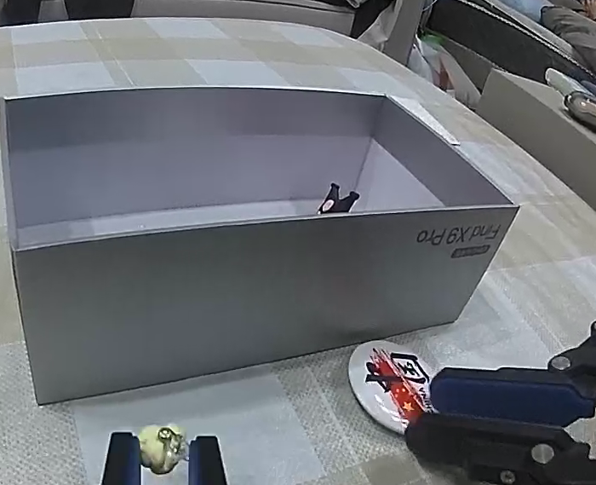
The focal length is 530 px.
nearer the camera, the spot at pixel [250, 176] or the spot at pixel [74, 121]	the spot at pixel [74, 121]
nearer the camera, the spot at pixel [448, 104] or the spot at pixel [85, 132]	the spot at pixel [85, 132]
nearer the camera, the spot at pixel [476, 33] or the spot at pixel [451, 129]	the spot at pixel [451, 129]
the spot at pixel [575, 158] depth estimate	18 inches
